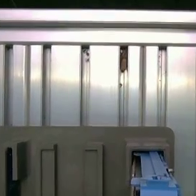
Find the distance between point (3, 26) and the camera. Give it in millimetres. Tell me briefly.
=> That's 315 mm.
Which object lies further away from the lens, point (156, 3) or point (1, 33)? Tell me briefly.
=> Point (156, 3), by depth.
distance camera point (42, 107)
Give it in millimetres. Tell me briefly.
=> Roughly 306 mm from the viewpoint.
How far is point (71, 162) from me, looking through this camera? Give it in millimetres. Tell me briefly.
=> Looks like 288 mm.
